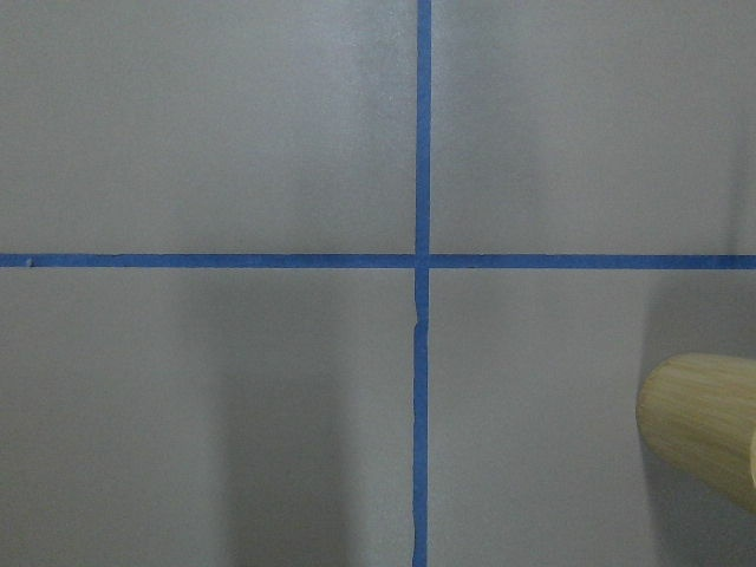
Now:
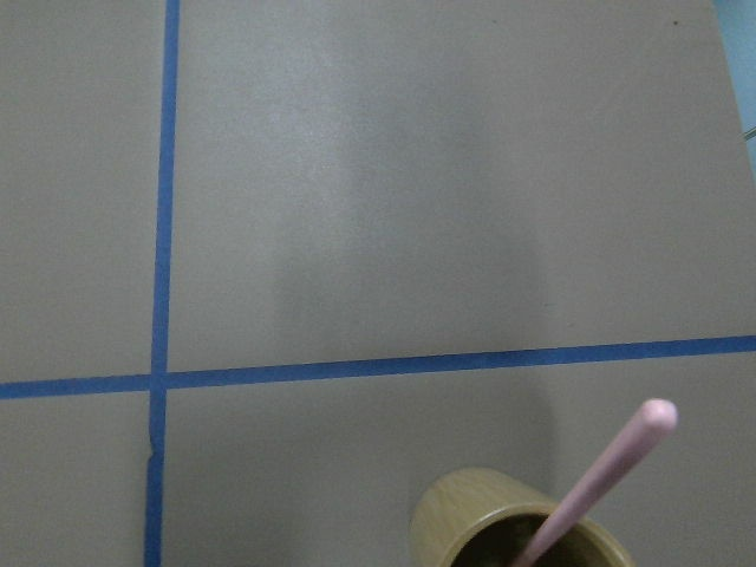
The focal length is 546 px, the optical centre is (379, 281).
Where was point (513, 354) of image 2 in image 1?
[741, 258]
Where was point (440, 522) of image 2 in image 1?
[725, 386]
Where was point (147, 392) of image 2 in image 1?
[412, 269]
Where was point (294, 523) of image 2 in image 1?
[538, 386]
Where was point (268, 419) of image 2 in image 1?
[518, 300]
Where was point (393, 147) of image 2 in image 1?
[643, 54]
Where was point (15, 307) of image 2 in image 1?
[296, 189]
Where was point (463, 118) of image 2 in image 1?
[713, 29]
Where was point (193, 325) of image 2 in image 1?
[452, 214]
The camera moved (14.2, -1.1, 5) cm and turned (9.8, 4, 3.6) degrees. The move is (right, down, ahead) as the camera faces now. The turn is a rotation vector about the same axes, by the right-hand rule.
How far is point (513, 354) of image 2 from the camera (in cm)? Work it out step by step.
In image 1: (741, 258)
Lens distortion: small
Without the rotation = (741, 258) rotated by (-9.8, -4, -3.6) degrees = (691, 330)
Shift in x = 691 - 513 = 178 px
Pixels from centre = 691 - 379 = 312 px
Depth = (focal length * move right - pixels from centre * move ahead) / shift = (546 * 14.2 - 312 * 5) / 178 = (7753.2 - 1560) / 178 = 6193.2 / 178 = 34.8 cm
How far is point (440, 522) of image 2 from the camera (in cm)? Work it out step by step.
In image 1: (725, 386)
Lens distortion: small
Without the rotation = (725, 386) rotated by (-9.8, -4, -3.6) degrees = (696, 459)
Shift in x = 696 - 440 = 256 px
Pixels from centre = 696 - 379 = 317 px
Depth = (focal length * move right - pixels from centre * move ahead) / shift = (546 * 14.2 - 317 * 5) / 256 = (7753.2 - 1585) / 256 = 6168.2 / 256 = 24.1 cm
